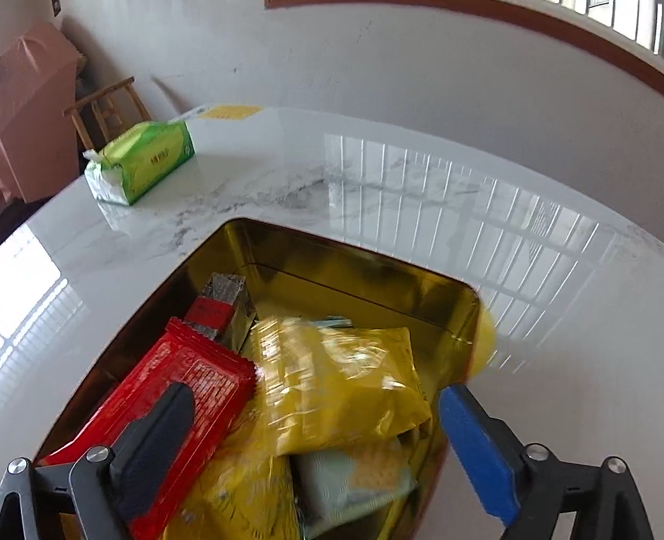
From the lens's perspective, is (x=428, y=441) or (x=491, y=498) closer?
(x=491, y=498)

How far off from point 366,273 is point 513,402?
128mm

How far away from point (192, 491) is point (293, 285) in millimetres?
157

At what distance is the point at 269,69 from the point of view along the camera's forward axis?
3.357 feet

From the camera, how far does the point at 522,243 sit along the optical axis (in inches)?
10.78

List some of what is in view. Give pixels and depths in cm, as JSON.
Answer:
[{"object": "gold snack pouch", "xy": [339, 385], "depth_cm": 13.7}, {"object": "tin", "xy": [355, 264], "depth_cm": 20.1}]

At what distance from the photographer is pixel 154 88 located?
1.29m

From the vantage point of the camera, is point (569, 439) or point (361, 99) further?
point (361, 99)

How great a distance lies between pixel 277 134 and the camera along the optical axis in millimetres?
445

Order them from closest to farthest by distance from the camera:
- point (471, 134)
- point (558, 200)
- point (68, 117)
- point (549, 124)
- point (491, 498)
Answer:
point (491, 498) < point (558, 200) < point (549, 124) < point (471, 134) < point (68, 117)

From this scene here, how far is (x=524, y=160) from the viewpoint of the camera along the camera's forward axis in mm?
844

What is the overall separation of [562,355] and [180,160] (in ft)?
1.57

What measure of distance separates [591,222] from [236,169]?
1.477 feet

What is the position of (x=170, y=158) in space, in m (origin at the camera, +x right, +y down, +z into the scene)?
(-0.211, -0.152, 0.373)

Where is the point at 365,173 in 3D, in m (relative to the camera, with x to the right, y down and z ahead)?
(0.038, -0.109, 0.354)

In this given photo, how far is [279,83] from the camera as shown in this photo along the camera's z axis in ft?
3.46

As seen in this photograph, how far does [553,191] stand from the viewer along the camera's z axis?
347 mm

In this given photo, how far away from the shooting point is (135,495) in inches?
2.12
